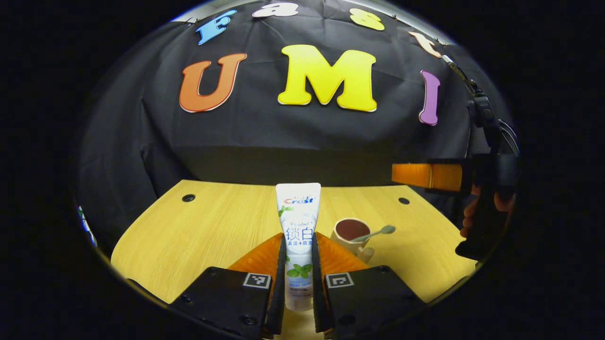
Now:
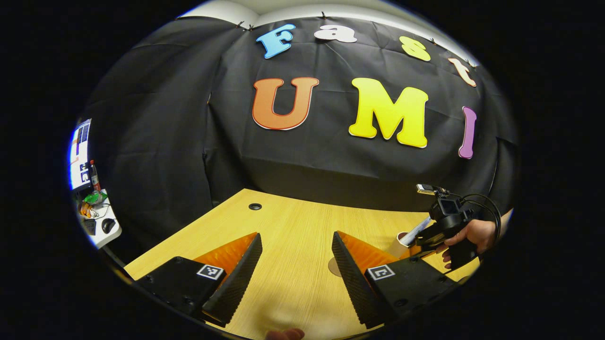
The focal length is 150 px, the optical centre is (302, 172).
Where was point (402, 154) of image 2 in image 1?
[346, 120]
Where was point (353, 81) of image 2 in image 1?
[283, 49]
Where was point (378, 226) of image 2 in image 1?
[327, 208]
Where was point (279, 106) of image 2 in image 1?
[204, 87]
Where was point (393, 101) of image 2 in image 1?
[331, 64]
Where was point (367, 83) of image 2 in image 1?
[299, 49]
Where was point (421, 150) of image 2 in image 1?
[370, 114]
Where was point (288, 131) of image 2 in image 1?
[212, 111]
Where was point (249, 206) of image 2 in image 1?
[183, 198]
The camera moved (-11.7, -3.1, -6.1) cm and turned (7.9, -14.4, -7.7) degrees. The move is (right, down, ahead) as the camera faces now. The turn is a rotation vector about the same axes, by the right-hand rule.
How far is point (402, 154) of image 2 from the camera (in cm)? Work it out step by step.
Match in image 1: (346, 120)
Lens distortion: too large to triangulate
Depth by eye: about 51.9 cm
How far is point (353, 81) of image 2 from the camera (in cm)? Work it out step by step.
Match in image 1: (283, 49)
Lens distortion: too large to triangulate
Depth by eye: about 51.0 cm
